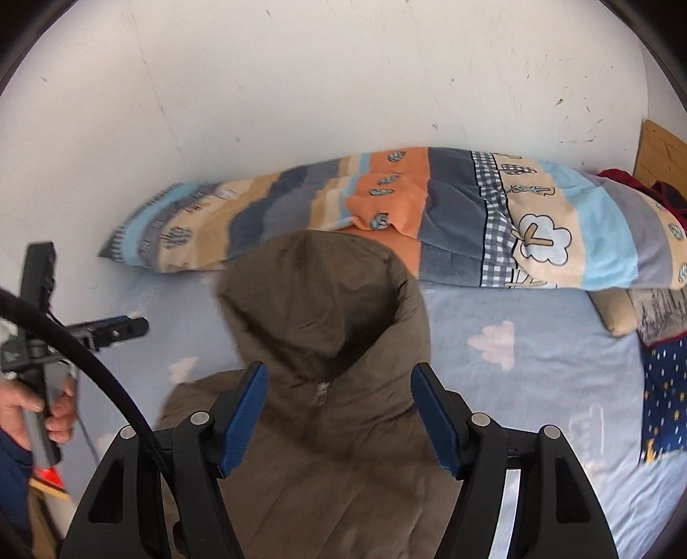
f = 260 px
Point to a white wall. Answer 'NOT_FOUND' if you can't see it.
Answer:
column 300, row 107
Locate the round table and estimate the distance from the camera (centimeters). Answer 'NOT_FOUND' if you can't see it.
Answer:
NOT_FOUND
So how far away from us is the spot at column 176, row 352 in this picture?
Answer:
I'd say 51.5 cm.
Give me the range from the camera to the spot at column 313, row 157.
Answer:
Around 85.1 cm.
